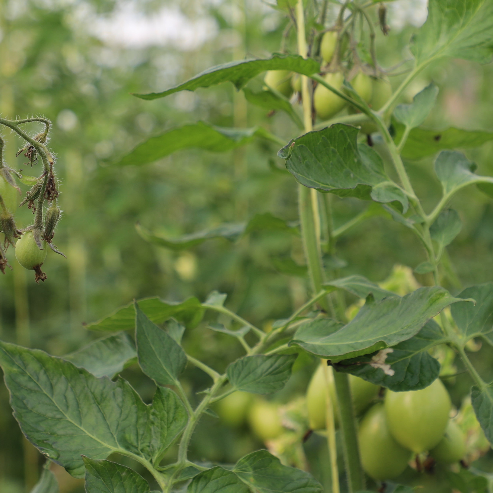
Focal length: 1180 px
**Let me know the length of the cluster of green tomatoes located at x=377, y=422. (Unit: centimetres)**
around 18.0 centimetres

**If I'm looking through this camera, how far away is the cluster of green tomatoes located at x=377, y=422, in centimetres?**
around 86.0 centimetres

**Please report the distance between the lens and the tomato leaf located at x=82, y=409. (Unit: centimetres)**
around 68.5 centimetres

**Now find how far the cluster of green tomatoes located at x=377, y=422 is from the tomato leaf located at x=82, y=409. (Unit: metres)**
around 0.251 metres

